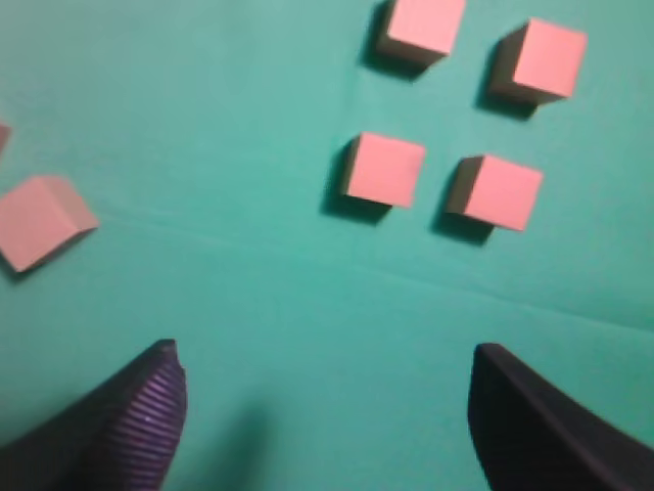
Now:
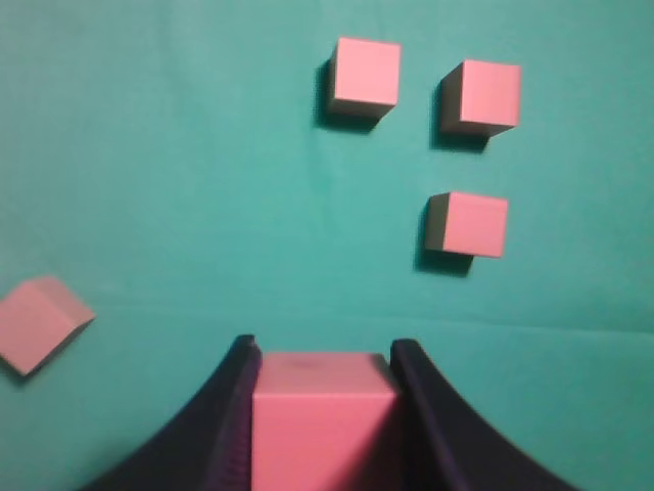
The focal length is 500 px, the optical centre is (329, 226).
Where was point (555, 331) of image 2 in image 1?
[560, 316]
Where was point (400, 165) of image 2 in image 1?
[438, 119]
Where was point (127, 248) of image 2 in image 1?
[148, 153]
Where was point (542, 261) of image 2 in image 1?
[562, 244]
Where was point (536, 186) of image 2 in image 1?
[575, 167]
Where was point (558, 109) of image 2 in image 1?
[615, 91]
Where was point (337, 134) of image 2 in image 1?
[380, 75]
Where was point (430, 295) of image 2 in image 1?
[442, 257]
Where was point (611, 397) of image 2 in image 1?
[601, 390]
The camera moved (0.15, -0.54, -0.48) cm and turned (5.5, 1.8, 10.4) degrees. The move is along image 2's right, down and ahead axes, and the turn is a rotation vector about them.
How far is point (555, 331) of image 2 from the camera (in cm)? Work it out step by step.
In image 1: (560, 316)
Lens distortion: small
Without the rotation = (560, 316) rotated by (-5.5, -1.8, -10.4) degrees = (562, 322)
Parallax in y = 322 - 331 = -9 px, too small to triangulate
Depth by eye ≈ 28.0 cm
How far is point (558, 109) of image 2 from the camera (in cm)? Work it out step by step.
In image 1: (615, 91)
Lens distortion: small
Without the rotation = (615, 91) rotated by (-5.5, -1.8, -10.4) degrees = (564, 97)
Parallax in y = 97 - 109 = -12 px
Pixels from centre = 97 - 226 = -129 px
Depth = (focal length × move down - pixels from centre × move ahead) / parallax = (500 × (-0.54) - (-129) × (-0.48)) / (-12) = (-270 - 61.92) / (-12) = -331.92 / (-12) = 27.7 cm
